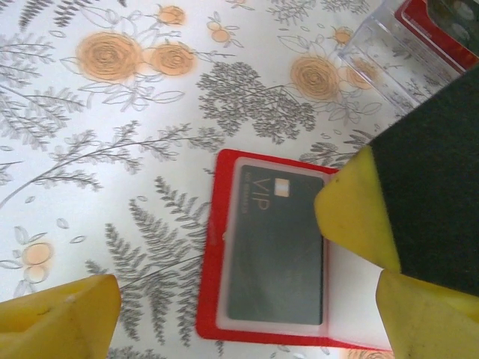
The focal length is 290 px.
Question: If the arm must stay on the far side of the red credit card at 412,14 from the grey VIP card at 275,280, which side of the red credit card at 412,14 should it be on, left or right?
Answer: Right.

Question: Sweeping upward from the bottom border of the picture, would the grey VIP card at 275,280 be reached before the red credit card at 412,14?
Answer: Yes.

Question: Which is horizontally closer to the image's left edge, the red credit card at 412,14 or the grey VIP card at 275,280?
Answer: The grey VIP card.

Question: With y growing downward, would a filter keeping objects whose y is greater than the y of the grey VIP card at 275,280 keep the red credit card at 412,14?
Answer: No.

